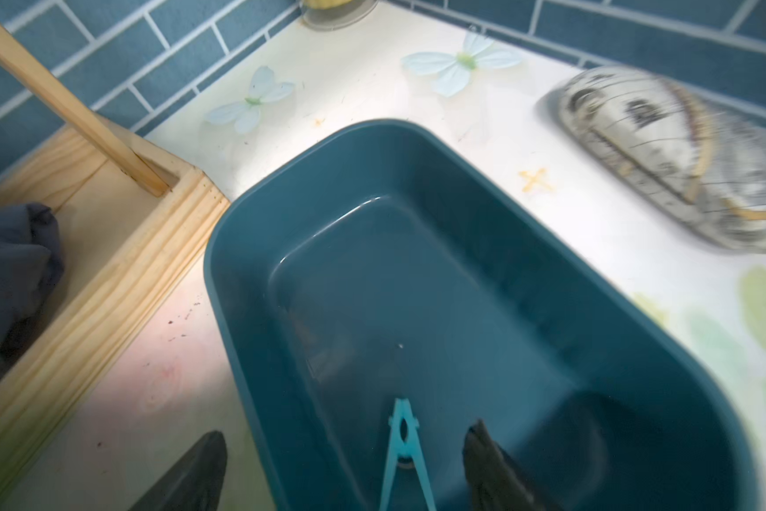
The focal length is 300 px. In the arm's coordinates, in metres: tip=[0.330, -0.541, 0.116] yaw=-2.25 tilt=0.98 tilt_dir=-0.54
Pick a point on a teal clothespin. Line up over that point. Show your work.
Teal clothespin: at (406, 449)
Where the gripper would land: (374, 434)
Error right in the picture: about 0.018 m
Error up in the picture: about -0.006 m
Picture right, in the arm's axes = (cos(yaw), sin(yaw)) = (cos(-2.25), sin(-2.25)) = (-0.628, -0.778)
Picture up, in the arm's axes = (-sin(yaw), cos(yaw)) = (0.778, -0.628)
Move = error right * picture right + error up * picture up = 0.018 * (-0.628, -0.778) + (-0.006) * (0.778, -0.628) = (-0.016, -0.010) m
Target = tip + move = (0.330, -0.541) + (-0.016, -0.010) = (0.314, -0.551) m
Distance to move = sqrt((-0.016)^2 + (-0.010)^2) = 0.019 m
Lined up already (within 0.02 m)? 0.019 < 0.02, so yes
